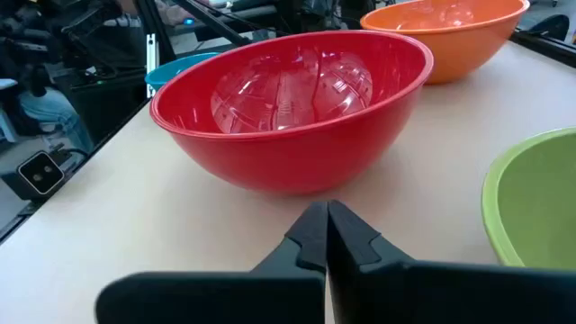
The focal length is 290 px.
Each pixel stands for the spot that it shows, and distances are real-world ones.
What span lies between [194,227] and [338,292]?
0.773 ft

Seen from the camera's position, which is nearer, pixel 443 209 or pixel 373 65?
pixel 443 209

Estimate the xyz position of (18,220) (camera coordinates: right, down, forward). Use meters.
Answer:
(-0.325, 0.068, 0.347)

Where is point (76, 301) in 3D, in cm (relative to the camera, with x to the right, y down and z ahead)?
(-17.8, 11.6, 24.1)

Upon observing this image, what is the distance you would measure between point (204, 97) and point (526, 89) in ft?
1.38

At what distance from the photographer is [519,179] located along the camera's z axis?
171 millimetres

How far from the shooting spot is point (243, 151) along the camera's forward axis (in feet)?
0.65

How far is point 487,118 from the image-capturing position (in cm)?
35.1

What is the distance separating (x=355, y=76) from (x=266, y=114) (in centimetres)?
11.3

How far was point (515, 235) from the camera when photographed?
0.568ft

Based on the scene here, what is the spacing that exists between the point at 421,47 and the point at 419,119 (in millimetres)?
137

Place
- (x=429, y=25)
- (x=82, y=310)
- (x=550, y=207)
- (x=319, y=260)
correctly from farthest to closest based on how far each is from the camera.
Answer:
(x=429, y=25)
(x=82, y=310)
(x=550, y=207)
(x=319, y=260)

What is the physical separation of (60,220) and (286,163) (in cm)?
29.8

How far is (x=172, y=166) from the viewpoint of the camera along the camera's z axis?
15.16 inches

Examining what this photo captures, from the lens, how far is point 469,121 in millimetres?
353

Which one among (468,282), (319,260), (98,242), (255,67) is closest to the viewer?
(468,282)

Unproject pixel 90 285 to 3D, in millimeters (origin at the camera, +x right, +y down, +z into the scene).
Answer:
(-173, 107, 252)

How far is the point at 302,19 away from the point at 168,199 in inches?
20.48

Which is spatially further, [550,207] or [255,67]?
[255,67]

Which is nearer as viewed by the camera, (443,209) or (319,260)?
(319,260)

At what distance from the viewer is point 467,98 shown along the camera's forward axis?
39.6 centimetres

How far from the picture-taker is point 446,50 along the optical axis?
0.38 metres

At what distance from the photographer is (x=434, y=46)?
37.2 centimetres
